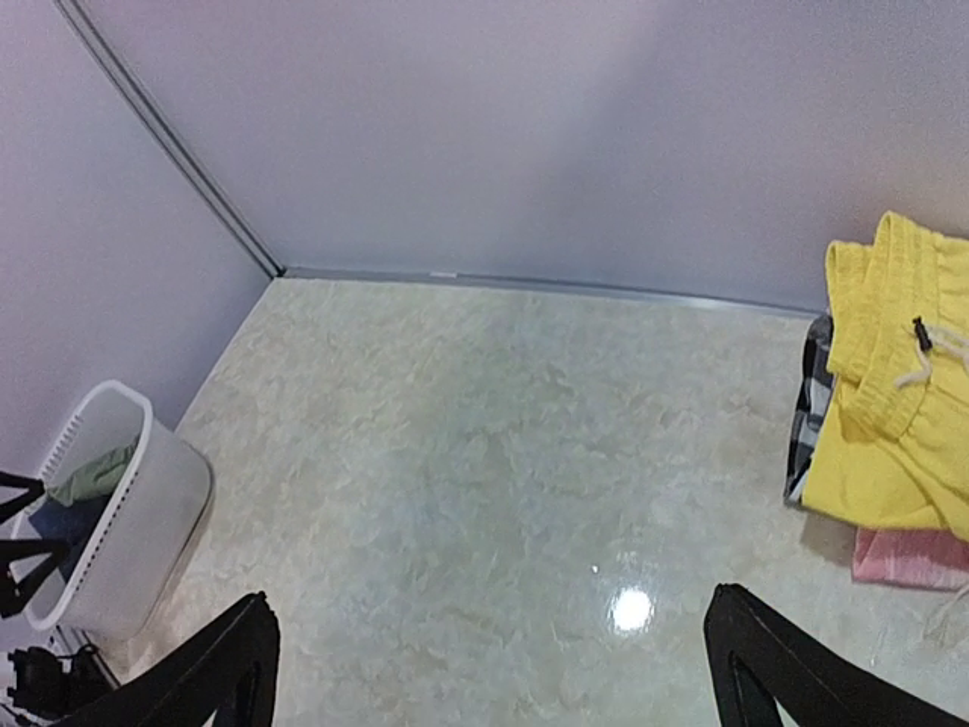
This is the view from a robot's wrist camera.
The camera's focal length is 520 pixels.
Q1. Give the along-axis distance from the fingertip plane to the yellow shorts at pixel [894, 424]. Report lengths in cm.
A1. 16.2 centimeters ahead.

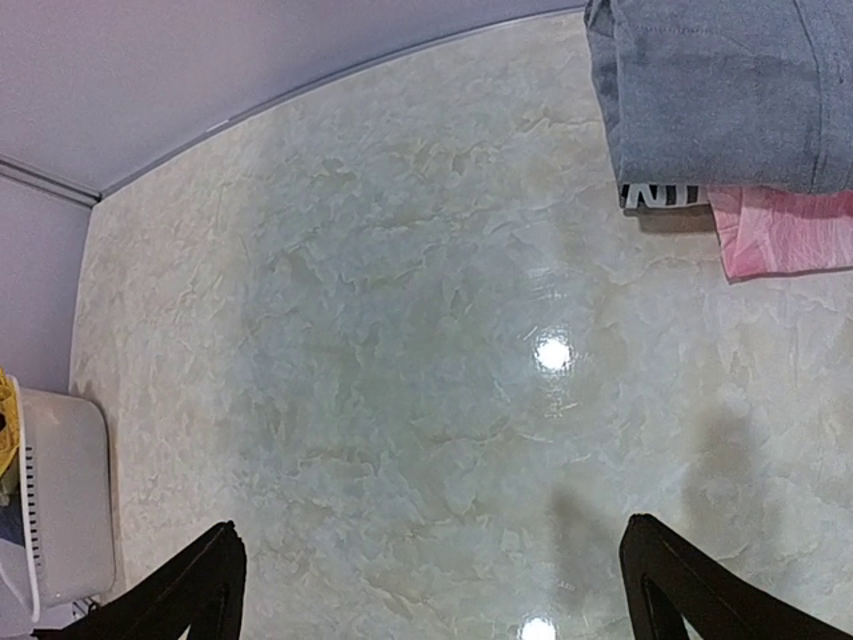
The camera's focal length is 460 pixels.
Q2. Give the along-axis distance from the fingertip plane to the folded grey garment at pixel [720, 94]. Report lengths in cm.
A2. 15.4 centimeters ahead.

